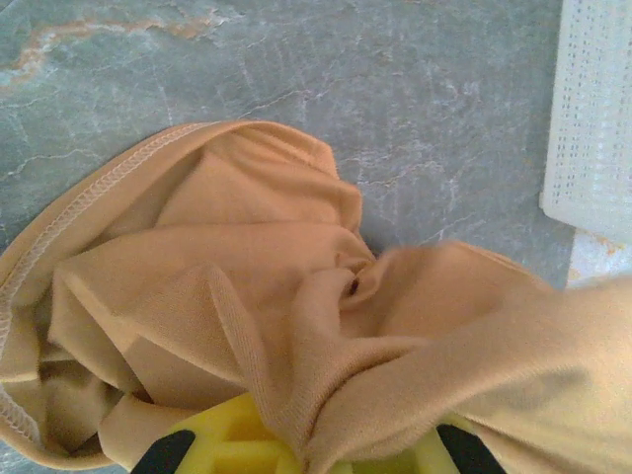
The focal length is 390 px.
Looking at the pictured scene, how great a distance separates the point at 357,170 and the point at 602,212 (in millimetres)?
301

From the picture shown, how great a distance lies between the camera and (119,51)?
0.523 feet

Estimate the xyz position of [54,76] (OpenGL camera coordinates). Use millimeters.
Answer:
(-98, 62, -147)

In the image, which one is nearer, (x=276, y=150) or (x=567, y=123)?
(x=276, y=150)

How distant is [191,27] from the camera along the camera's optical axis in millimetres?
176

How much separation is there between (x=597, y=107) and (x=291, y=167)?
361 millimetres

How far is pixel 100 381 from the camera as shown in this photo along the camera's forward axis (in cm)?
15.4

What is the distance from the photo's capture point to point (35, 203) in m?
0.149

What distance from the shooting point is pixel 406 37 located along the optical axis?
0.270 metres

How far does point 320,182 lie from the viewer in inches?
8.50

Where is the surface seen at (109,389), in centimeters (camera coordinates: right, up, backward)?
(-8.2, -6.1, -15.5)

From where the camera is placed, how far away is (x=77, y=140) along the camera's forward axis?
0.155m

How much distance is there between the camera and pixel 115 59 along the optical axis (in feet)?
0.521

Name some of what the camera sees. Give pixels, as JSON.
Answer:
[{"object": "cloth", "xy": [296, 296]}]

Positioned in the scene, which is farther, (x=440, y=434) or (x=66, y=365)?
(x=66, y=365)

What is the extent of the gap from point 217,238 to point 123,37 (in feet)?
0.302

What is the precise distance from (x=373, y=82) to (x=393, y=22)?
0.146 feet

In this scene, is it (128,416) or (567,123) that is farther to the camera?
(567,123)
